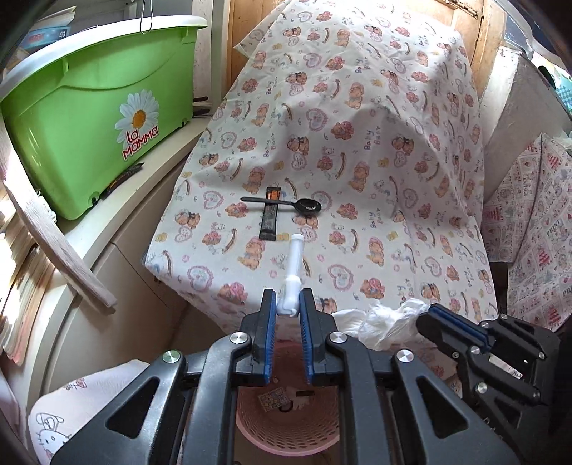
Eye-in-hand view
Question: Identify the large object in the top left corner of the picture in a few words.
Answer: A green plastic tub

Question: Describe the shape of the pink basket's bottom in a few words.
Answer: Round, like a circle

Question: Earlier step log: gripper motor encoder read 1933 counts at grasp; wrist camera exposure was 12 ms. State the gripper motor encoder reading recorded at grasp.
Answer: The gripper motor encoder read 1933 counts at grasp.

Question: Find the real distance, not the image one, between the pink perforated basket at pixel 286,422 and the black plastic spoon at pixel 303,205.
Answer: 54.8 centimetres

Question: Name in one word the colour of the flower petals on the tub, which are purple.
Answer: White

